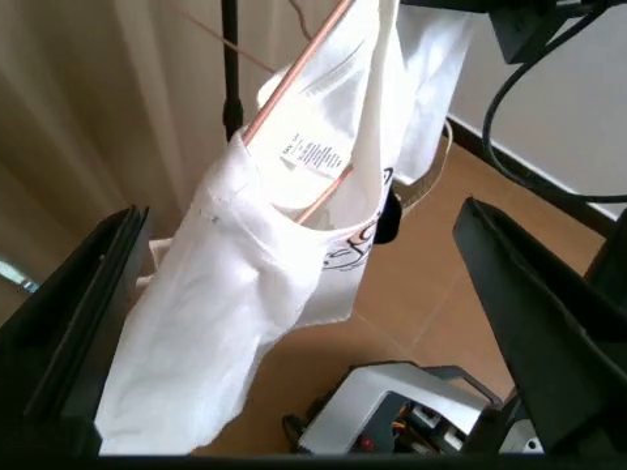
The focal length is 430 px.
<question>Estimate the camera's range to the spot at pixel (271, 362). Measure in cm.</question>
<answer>130.0 cm</answer>
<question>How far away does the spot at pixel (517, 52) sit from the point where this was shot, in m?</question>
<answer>0.263 m</answer>
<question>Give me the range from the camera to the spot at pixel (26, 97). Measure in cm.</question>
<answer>56.6 cm</answer>
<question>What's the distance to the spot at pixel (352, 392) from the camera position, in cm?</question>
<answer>106.3 cm</answer>
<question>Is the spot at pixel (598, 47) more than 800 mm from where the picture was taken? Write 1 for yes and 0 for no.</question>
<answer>1</answer>
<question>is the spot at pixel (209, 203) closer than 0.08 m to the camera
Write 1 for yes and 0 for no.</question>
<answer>0</answer>
